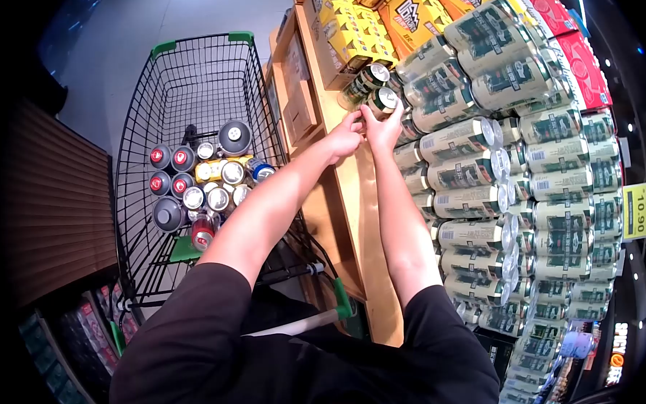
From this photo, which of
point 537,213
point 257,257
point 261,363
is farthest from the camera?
point 537,213

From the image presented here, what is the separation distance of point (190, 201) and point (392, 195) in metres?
0.47

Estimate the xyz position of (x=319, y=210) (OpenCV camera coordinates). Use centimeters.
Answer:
(-1.6, 3.5, 93.9)

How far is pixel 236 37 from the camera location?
54.6 centimetres

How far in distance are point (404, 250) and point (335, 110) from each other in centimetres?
41.4

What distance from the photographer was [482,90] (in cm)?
28.1

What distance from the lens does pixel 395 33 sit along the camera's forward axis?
1.428ft

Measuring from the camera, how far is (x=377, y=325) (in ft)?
1.89

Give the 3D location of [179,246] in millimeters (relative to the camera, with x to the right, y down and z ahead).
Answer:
(-432, 128, 555)

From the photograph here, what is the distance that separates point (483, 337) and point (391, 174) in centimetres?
61.5

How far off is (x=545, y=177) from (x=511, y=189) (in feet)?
0.32

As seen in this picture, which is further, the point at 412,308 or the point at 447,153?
the point at 447,153

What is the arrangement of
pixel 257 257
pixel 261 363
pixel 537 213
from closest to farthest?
1. pixel 261 363
2. pixel 257 257
3. pixel 537 213

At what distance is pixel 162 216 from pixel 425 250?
0.65 meters

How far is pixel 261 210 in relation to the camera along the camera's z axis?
0.27m

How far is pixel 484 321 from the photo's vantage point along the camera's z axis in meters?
0.46

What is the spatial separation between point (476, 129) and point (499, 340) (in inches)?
24.80

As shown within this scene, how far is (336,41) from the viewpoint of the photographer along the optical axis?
45.1 cm

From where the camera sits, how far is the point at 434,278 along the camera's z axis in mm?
294

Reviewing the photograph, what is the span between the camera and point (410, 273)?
0.31 metres

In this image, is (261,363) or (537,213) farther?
(537,213)

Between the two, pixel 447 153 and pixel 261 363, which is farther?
pixel 447 153

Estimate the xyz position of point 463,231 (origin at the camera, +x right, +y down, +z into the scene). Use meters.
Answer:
(0.291, 0.061, 0.392)
